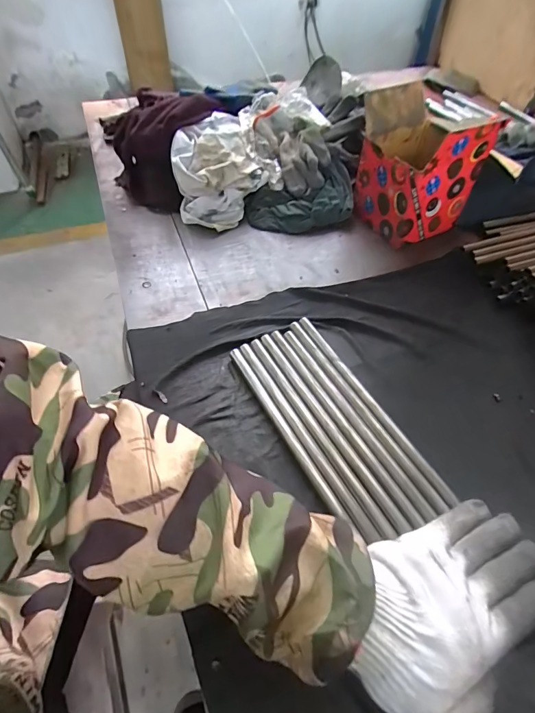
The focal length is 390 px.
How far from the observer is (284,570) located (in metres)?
0.236

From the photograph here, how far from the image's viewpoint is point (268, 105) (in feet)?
2.435

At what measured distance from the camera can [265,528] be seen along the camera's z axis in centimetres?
25.1

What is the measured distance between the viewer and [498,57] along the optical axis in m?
0.976

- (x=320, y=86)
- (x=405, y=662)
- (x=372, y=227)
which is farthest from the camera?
(x=320, y=86)

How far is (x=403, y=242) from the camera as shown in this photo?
2.023 feet

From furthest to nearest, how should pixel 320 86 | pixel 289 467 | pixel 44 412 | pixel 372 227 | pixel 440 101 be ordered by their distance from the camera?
1. pixel 440 101
2. pixel 320 86
3. pixel 372 227
4. pixel 289 467
5. pixel 44 412

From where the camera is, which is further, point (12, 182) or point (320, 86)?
point (12, 182)

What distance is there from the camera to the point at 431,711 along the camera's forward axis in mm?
248

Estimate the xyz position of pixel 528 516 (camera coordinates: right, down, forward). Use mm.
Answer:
(245, 150, 369)

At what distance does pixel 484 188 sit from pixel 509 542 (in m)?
0.560

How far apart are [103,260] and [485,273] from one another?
137.9 cm

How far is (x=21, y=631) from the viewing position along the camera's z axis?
357 millimetres

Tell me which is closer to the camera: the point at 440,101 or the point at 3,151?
the point at 440,101

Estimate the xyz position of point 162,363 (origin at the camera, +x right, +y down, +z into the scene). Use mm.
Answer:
(-123, 8, 461)

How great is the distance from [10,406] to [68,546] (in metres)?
0.081

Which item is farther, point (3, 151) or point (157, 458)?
point (3, 151)

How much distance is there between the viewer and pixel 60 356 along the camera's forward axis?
0.238 m

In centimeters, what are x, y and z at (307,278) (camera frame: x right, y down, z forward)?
(5.8, -11.4, 57.1)

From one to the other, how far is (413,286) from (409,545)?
362mm

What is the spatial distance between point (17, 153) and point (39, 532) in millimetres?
1916

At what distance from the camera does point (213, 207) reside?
633mm

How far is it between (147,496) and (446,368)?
1.268 feet
